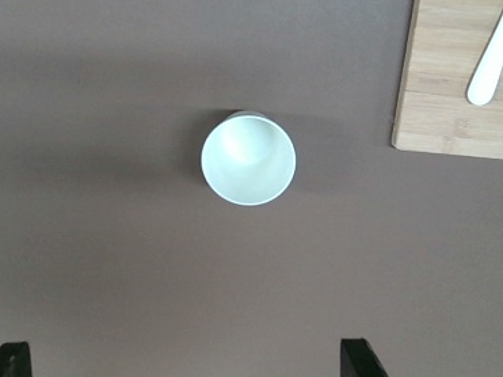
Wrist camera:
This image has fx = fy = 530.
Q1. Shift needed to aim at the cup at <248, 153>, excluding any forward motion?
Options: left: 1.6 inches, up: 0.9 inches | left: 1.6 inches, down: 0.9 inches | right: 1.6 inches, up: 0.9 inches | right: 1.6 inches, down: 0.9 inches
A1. right: 1.6 inches, up: 0.9 inches

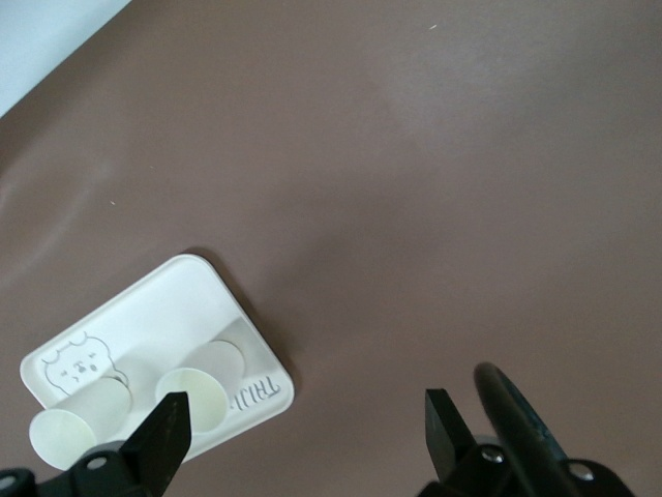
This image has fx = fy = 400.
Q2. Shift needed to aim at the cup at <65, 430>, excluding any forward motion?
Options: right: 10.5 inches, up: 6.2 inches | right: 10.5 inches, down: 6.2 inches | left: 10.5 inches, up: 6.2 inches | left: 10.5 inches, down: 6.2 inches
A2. left: 10.5 inches, down: 6.2 inches

